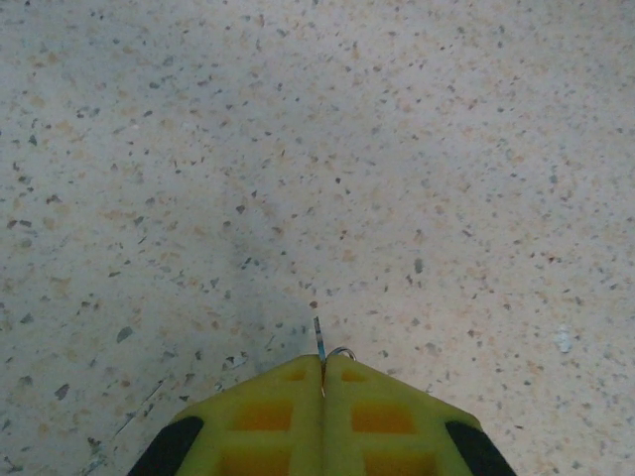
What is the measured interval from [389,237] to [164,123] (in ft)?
0.280

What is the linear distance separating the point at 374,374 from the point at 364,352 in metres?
0.042

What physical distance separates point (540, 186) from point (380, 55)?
9.0cm

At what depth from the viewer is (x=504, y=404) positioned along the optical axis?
5.07 inches

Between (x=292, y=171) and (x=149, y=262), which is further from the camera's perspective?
(x=292, y=171)

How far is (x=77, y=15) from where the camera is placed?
0.131 m

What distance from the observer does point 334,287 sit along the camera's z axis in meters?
0.125

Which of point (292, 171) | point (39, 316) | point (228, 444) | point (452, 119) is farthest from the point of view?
point (452, 119)

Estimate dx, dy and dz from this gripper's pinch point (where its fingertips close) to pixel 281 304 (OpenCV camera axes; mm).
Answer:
(-12, -14, 26)

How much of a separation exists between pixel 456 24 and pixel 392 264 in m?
0.131

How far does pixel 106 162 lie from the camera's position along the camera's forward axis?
118 mm

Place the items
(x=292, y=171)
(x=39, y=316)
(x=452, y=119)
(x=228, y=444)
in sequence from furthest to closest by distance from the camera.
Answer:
(x=452, y=119) > (x=292, y=171) > (x=39, y=316) > (x=228, y=444)

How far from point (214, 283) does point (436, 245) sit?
79mm

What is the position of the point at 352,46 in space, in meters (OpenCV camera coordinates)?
(0.015, -0.081, 0.162)

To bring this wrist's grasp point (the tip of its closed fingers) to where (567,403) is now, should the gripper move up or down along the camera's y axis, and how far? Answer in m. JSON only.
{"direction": "down", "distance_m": 0.025}

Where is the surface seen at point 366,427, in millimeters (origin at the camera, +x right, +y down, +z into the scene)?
(9, 36, 72)

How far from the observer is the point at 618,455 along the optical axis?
0.442 feet

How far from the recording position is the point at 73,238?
0.355ft

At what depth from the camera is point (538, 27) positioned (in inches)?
8.04

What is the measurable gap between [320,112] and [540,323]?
11.4cm

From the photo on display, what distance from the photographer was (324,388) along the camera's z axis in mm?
74

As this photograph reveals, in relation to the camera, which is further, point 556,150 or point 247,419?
point 556,150

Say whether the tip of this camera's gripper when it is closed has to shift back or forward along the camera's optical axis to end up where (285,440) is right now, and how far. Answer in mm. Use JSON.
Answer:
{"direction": "back", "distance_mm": 35}

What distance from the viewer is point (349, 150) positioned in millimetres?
144

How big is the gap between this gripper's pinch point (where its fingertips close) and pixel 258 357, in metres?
0.026

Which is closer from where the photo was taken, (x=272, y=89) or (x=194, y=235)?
(x=194, y=235)

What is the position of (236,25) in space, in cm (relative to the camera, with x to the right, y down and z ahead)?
(-3.1, -8.2, 14.8)
